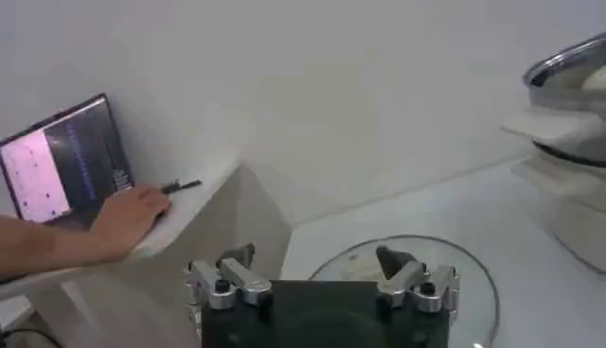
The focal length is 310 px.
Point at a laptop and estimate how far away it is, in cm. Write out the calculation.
Position in the image: (61, 161)
Opposite edges: (48, 117), (86, 224)
Size in the image = sqrt((86 - 48)^2 + (224 - 117)^2) = 114 px
Real size: about 27.6 cm
Depth = focal length * real size / size in the image = 310 * 27.6 / 114 = 75.1 cm
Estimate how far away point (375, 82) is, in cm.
63.2
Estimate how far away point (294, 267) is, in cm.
61.9
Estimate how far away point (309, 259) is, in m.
0.617
